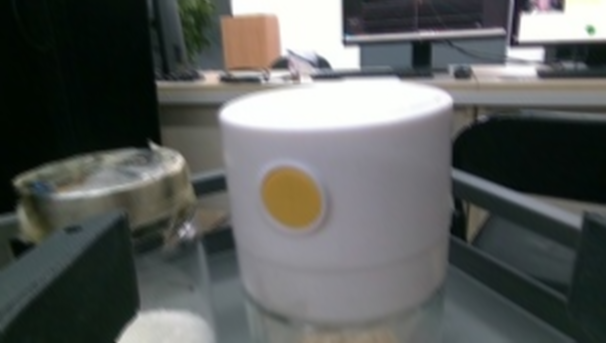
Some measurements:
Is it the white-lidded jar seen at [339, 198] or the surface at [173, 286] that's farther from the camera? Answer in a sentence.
My answer is the surface at [173, 286].

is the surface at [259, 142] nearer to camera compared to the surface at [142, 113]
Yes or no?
Yes

